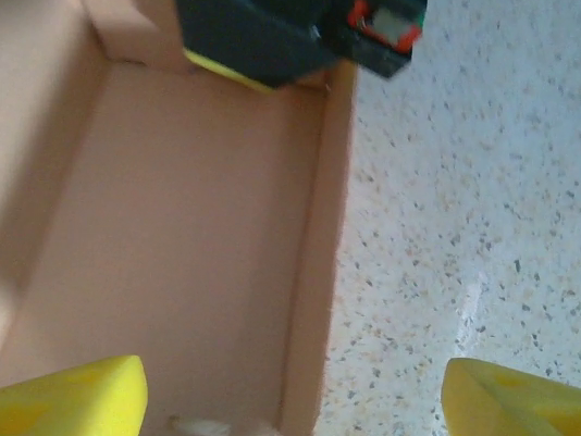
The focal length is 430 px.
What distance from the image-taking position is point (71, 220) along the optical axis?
164 mm

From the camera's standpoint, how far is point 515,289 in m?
0.176

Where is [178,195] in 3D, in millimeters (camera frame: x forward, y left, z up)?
(173, 46, 9)

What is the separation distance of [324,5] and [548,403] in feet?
0.294

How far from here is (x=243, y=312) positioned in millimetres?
159

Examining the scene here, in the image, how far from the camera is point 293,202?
0.584 feet

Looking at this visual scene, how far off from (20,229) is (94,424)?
0.108 meters

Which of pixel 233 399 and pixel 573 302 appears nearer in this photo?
pixel 233 399

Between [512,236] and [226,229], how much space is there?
0.124m

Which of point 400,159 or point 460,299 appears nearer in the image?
point 460,299

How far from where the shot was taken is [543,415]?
0.067 metres

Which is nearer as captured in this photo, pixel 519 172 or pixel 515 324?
pixel 515 324

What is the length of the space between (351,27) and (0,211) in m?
0.129

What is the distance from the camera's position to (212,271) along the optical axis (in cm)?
16.3

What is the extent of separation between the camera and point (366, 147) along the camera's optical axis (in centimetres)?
19.3

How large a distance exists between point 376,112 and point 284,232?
75mm

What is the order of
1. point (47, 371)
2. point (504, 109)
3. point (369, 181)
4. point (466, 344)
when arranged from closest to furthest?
point (47, 371) → point (466, 344) → point (369, 181) → point (504, 109)

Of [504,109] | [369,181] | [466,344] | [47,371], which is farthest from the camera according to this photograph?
[504,109]

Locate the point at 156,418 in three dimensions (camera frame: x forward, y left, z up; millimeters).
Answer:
(143, 46, -68)

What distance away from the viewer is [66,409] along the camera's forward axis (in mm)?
67

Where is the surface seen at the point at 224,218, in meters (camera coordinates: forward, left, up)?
(0.172, 0.027, 0.000)

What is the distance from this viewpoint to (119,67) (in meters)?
0.192

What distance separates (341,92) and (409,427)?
128mm
